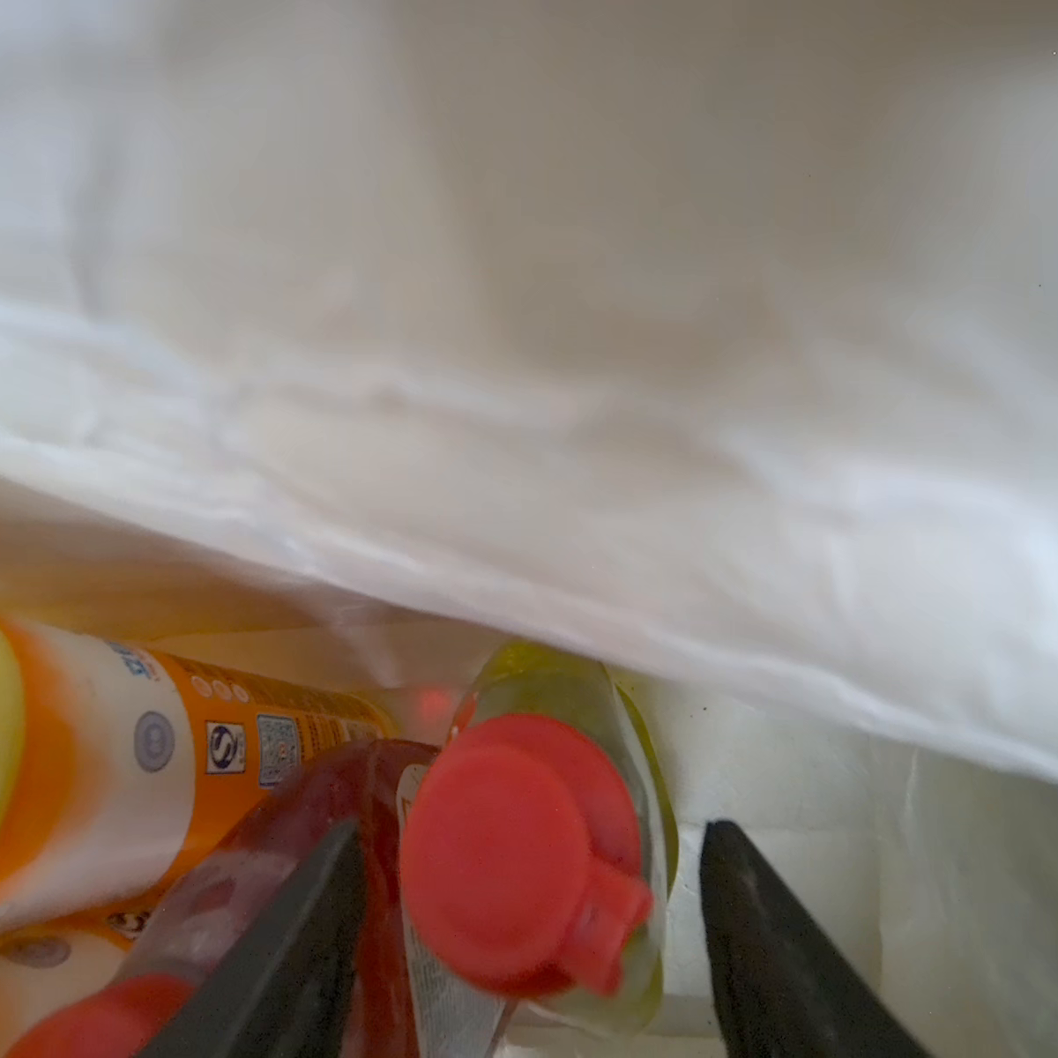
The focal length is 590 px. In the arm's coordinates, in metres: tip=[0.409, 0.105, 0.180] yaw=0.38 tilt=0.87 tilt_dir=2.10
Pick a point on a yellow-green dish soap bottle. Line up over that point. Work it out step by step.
Yellow-green dish soap bottle: pixel (540, 835)
Going straight down, the gripper lands at: (534, 855)
Gap right in the picture ≈ 0.006 m
Gap up in the picture ≈ 0.004 m
Picture right, in the arm's axes = (cos(yaw), sin(yaw)) = (cos(0.38), sin(0.38)) = (0.929, 0.371)
Picture up, in the arm's axes = (-sin(yaw), cos(yaw)) = (-0.371, 0.929)
Move = gap right × picture right + gap up × picture up = 0.006 × (0.929, 0.371) + 0.004 × (-0.371, 0.929) = (0.004, 0.006) m
New position = tip + move = (0.409, 0.105) + (0.004, 0.006) = (0.413, 0.111) m
Length of the move = √(0.004² + 0.006²) = 0.007 m
Lined up to begin with (within 0.02 m)? 0.007 < 0.02, so yes
